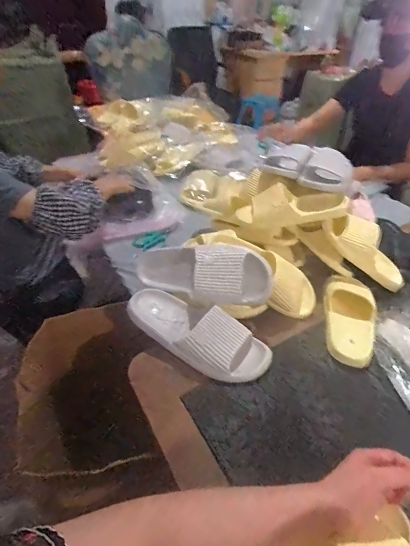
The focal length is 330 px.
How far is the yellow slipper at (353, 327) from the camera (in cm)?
69.3
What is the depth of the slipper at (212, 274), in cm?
67.0
